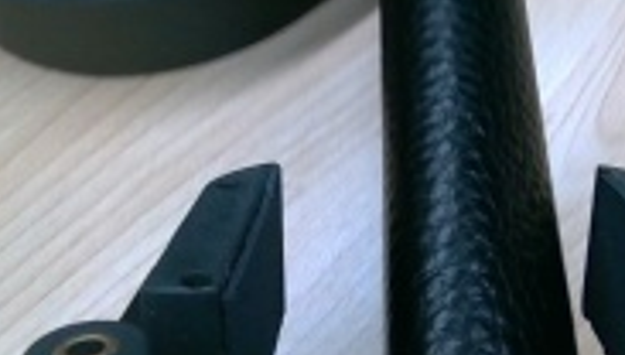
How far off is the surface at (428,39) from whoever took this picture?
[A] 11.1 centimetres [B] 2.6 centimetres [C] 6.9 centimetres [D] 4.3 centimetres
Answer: A
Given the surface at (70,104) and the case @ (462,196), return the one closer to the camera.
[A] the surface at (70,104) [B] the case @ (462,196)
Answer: B
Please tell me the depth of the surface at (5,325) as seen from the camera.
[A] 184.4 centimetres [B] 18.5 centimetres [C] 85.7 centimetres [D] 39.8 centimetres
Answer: B
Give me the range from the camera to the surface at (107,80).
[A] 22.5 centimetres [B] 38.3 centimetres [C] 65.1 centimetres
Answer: A
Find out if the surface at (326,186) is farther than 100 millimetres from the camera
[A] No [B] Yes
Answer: B
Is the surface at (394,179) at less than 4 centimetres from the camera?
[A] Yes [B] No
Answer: B
